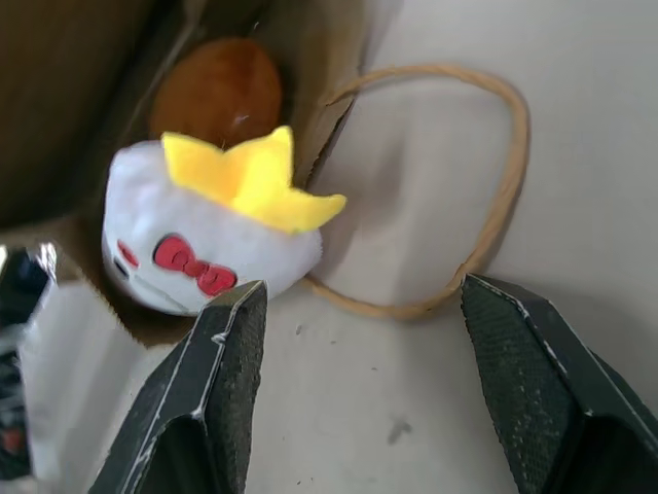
Question: distance from camera to the point at column 576, row 330 (millimeters)? A rough figure will do. Answer in JSON.
Answer: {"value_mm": 83}

Question: Would you say the point at column 613, row 135 is behind the point at column 211, row 233, depth-wise, from the camera's view? Answer in JSON.
Answer: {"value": false}

Question: How far into the scene is the loose handle @ column 491, row 231, counting from the camera (millimeters)? A rough figure will do. Answer in JSON.
Answer: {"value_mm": 105}

